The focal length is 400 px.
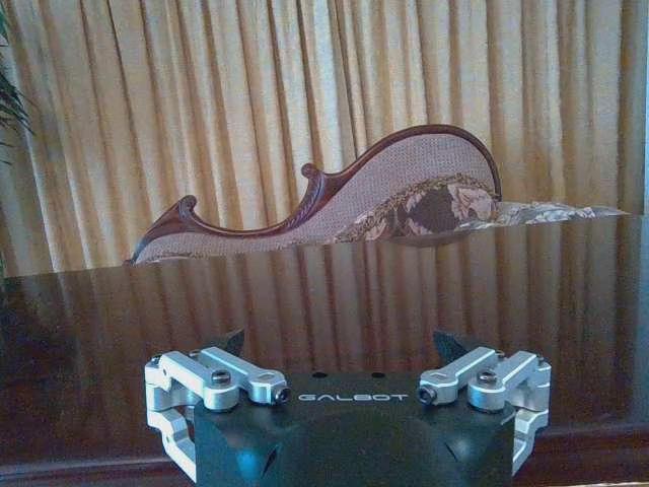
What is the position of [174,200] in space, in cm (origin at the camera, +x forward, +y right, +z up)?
(229.7, -84.2, 26.6)

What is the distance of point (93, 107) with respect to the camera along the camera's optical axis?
7.326 feet

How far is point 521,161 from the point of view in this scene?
222.3 centimetres

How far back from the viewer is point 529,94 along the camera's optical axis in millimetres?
2172

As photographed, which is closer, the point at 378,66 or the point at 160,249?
the point at 160,249

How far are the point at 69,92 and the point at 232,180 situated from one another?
103.7 centimetres

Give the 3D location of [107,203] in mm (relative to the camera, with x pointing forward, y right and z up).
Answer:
(2334, -1255, 253)

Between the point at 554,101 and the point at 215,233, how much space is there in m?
1.910

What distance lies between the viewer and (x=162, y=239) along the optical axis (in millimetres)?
1764

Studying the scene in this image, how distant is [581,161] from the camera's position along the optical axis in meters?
2.238

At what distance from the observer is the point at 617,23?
2085mm

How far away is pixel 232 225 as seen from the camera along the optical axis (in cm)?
231.7

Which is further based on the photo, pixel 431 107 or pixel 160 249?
pixel 431 107

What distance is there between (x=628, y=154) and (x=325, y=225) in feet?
5.894

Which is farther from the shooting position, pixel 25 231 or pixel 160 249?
pixel 25 231

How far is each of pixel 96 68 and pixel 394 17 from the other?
1671 mm

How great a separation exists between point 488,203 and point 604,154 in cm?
128.5

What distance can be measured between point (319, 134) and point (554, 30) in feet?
4.418

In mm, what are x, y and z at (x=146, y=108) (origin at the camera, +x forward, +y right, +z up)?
(2228, -981, 781)

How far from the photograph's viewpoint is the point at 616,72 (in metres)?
2.123

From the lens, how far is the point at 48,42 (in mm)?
2176
